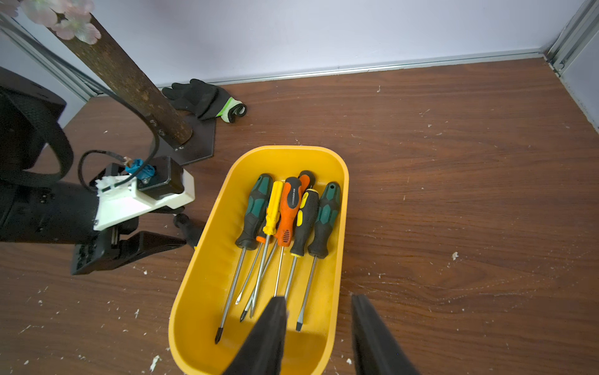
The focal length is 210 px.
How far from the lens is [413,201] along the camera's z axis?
0.982 ft

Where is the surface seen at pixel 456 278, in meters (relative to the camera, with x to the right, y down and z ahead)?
(0.171, 0.097, 0.243)

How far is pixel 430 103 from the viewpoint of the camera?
39.3 centimetres

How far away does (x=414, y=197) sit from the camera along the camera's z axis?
0.991ft

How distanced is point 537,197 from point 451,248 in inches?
5.32

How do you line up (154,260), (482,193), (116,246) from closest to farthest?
(116,246)
(482,193)
(154,260)

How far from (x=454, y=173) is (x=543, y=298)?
0.531 ft

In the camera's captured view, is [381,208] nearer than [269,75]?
Yes

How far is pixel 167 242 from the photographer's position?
0.890 feet

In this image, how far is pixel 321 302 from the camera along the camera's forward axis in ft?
0.824

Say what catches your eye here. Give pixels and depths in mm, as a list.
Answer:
- stored screwdrivers (290, 208): 276 mm
- black work glove (201, 98): 497 mm
- storage box (207, 260): 256 mm

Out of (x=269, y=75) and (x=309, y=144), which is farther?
(x=269, y=75)

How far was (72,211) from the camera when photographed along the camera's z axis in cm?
18.7

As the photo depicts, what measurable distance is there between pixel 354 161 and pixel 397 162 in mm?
67

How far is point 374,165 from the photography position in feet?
1.126

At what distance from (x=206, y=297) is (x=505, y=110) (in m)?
0.528

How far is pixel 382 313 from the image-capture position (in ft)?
0.784

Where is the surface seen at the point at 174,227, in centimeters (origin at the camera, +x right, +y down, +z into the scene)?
(-22.6, 6.0, 35.1)
